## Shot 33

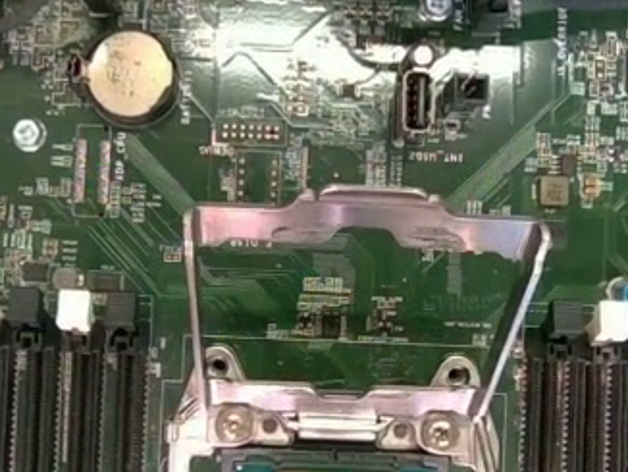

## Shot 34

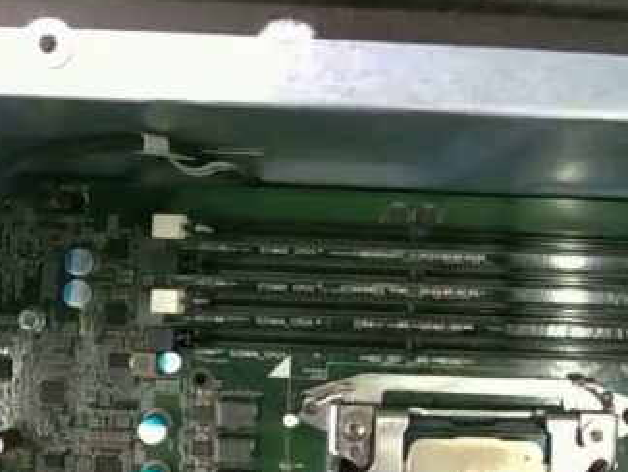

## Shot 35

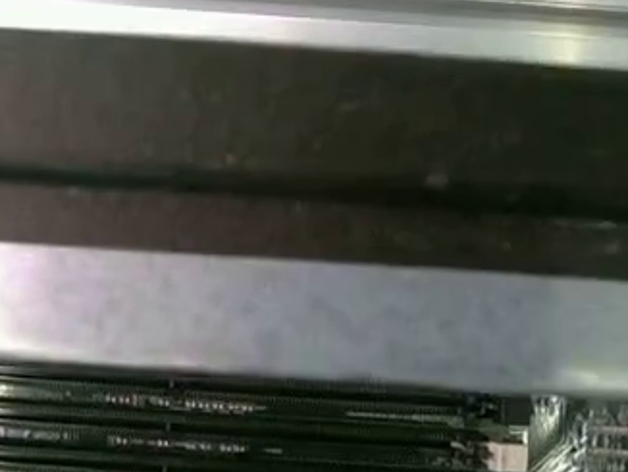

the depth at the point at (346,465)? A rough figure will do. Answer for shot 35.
7in

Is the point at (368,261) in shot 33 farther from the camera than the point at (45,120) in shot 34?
Yes

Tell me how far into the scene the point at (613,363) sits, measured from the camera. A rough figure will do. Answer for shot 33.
7in

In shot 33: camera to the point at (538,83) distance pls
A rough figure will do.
7in

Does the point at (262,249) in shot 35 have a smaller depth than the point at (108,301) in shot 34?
Yes

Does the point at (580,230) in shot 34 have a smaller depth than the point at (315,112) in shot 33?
No

